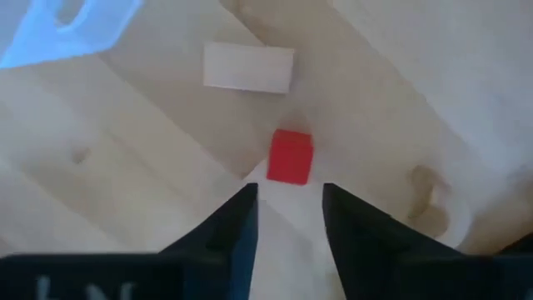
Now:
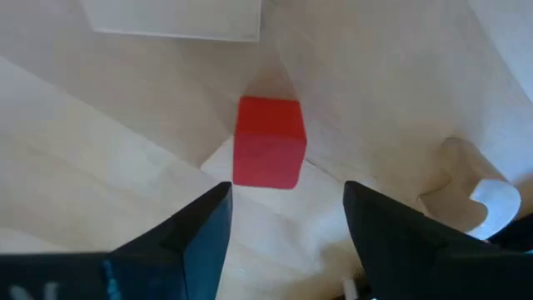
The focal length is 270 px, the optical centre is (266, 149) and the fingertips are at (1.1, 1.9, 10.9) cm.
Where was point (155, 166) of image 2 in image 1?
[212, 176]
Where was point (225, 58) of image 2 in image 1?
[268, 104]
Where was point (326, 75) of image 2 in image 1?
[329, 119]
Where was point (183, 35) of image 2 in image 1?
[247, 88]
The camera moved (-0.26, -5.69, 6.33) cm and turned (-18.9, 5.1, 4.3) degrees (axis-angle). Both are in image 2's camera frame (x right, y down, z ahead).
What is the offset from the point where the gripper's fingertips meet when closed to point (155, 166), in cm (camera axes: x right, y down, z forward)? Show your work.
In image 1: (212, 176)
Lens distortion: small
Without the rotation = (212, 176) rotated by (18.9, -5.1, -4.3) degrees = (184, 91)
Shift in y = 91 - 166 = -75 px
Pixels from centre = 91 - 149 = -58 px
Depth = (focal length · move down - pixels from centre · move ahead) / shift = (270 · (-5.69) - (-58) · 6.33) / (-75) = (-1536.3 - (-367.14)) / (-75) = -1169.16 / (-75) = 15.6 cm
Right of the camera = (x - centre x) · depth / focal length = (155 - 266) · 15.6 / 270 = -6.4 cm
Down from the camera = (y - centre y) · depth / focal length = (166 - 149) · 15.6 / 270 = 1.0 cm
From the fingertips = (right, down, depth) - fingertips = (-6.4, 1.0, 15.6) - (1.1, 1.9, 10.9) = (-7.5, -0.9, 4.7) cm
Between the fingers? no
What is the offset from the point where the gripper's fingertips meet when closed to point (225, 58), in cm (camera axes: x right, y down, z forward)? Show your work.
In image 1: (268, 104)
Lens distortion: small
Without the rotation = (268, 104) rotated by (18.9, -5.1, -4.3) degrees = (235, 4)
Shift in y = 4 - 58 = -54 px
Pixels from centre = 4 - 149 = -145 px
Depth = (focal length · move down - pixels from centre · move ahead) / shift = (270 · (-5.69) - (-145) · 6.33) / (-54) = (-1536.3 - (-917.85)) / (-54) = -618.45 / (-54) = 11.5 cm
Right of the camera = (x - centre x) · depth / focal length = (225 - 266) · 11.5 / 270 = -1.7 cm
Down from the camera = (y - centre y) · depth / focal length = (58 - 149) · 11.5 / 270 = -3.9 cm
From the fingertips = (right, down, depth) - fingertips = (-1.7, -3.9, 11.5) - (1.1, 1.9, 10.9) = (-2.8, -5.8, 0.6) cm
Between the fingers? no
